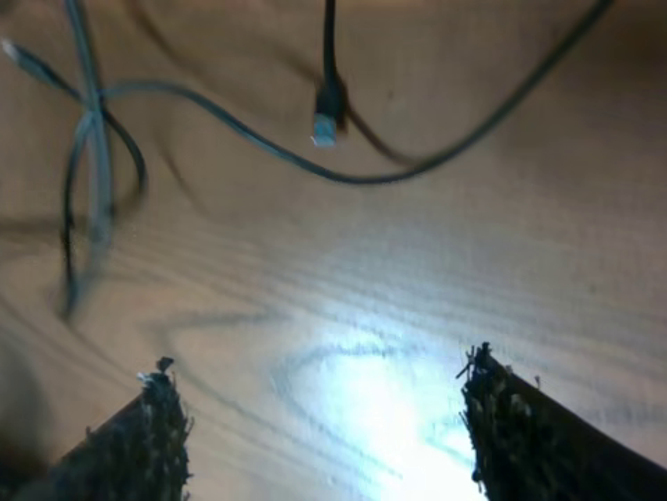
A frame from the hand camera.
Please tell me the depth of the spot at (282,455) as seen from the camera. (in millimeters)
Looks like 284 mm.

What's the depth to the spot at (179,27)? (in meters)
Around 0.283 m.

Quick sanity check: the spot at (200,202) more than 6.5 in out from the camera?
yes

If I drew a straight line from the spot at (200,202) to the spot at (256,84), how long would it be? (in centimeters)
I get 8.2 cm.

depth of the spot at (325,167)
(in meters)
0.257 m or so.

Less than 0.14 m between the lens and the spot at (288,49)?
no

